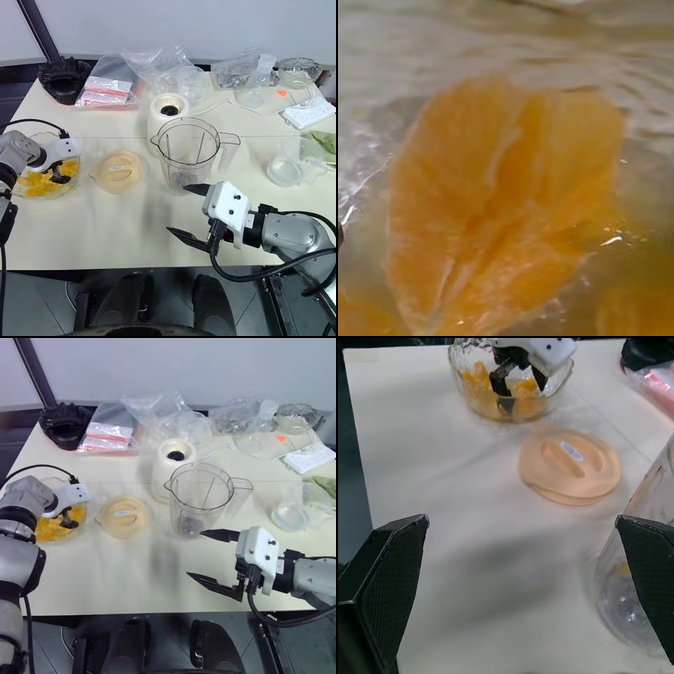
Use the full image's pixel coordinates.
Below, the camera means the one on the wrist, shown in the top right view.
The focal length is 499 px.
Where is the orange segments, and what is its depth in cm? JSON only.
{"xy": [497, 212], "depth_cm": 8.6}
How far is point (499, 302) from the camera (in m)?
0.094
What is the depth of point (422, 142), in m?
0.086
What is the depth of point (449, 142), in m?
0.084
